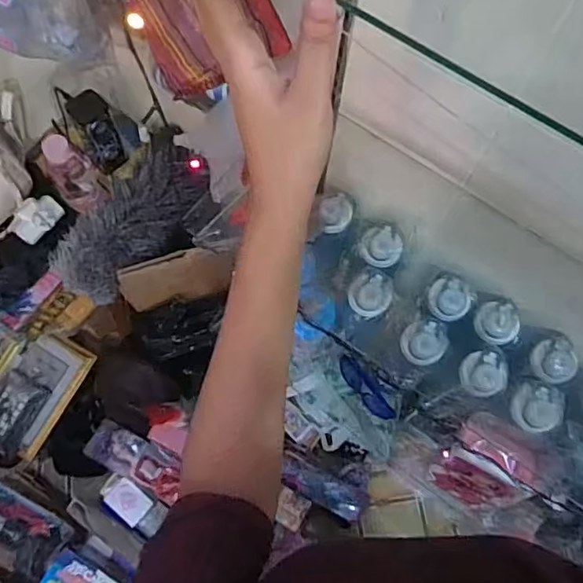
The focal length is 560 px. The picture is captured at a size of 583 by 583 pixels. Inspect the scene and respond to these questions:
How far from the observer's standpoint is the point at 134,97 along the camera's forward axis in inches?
43.23

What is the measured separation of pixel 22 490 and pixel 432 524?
1.01 m

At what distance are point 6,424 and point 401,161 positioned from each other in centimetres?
117.7

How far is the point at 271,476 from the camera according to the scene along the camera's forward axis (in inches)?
15.79

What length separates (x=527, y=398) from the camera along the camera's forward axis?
776 millimetres

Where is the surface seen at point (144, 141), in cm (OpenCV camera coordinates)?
(-29.7, -30.3, 113.2)

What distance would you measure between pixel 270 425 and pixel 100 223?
0.75m

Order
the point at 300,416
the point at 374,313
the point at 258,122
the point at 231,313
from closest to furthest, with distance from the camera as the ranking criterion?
the point at 258,122, the point at 231,313, the point at 374,313, the point at 300,416

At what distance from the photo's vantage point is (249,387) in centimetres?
37.5

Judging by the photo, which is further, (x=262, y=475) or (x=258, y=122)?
(x=262, y=475)

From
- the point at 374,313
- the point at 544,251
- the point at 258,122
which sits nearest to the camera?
the point at 258,122

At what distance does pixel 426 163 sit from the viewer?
28.82 inches

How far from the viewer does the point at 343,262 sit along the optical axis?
0.88 m

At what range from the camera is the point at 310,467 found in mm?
1299

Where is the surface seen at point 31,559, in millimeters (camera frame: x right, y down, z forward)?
(-576, 596, 1248)

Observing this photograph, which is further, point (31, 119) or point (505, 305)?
point (31, 119)

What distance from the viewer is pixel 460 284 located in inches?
32.59

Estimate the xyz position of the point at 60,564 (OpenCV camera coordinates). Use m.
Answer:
(-0.463, 0.549, 1.130)

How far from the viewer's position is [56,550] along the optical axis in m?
1.23

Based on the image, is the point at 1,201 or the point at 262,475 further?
the point at 1,201

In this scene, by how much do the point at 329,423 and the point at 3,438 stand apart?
81.2 centimetres

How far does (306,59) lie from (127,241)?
32.08 inches

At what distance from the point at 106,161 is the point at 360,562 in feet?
2.83
